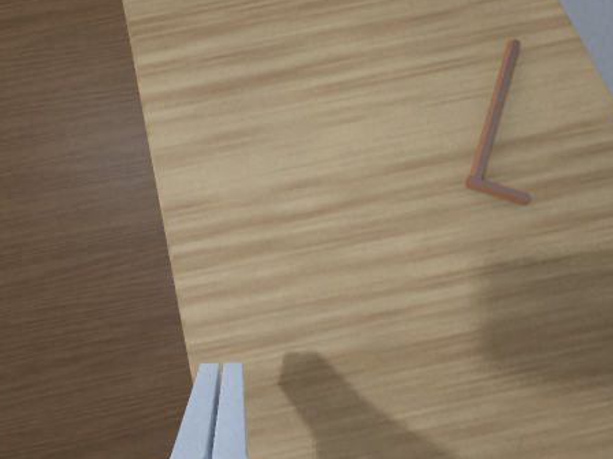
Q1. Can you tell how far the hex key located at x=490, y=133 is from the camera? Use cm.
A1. 17.4 centimeters, roughly.

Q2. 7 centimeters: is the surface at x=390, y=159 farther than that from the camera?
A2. yes

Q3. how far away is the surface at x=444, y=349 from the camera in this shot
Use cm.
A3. 16.9 centimeters or so.

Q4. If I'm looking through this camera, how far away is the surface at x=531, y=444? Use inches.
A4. About 6.6 inches from the camera.

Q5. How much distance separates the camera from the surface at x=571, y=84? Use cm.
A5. 18.2 centimeters.

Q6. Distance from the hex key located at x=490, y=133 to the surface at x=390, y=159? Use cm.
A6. 3.5 centimeters or so.

